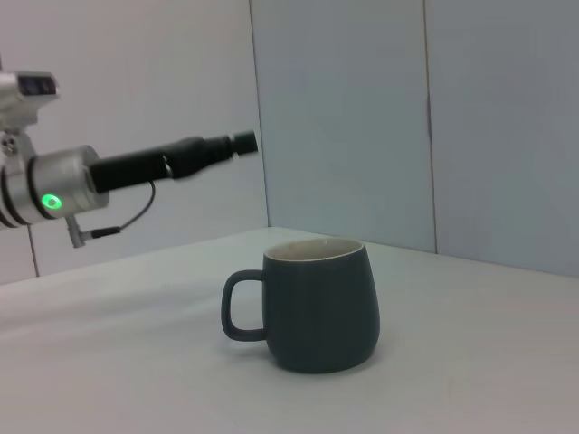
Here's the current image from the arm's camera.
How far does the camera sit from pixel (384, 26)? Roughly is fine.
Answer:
71 centimeters
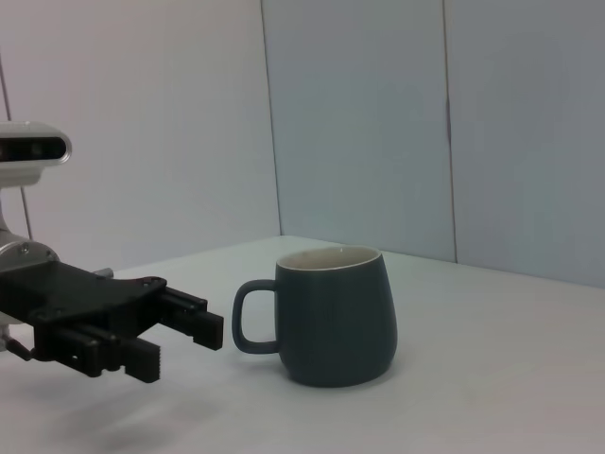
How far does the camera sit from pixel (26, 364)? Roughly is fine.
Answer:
51 centimeters
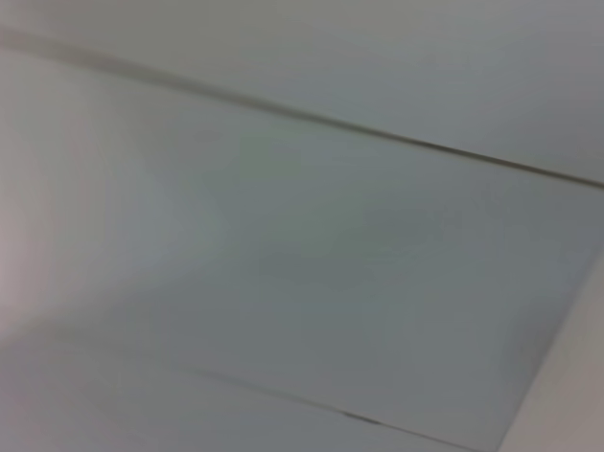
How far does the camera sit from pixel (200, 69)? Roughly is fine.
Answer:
59 centimeters
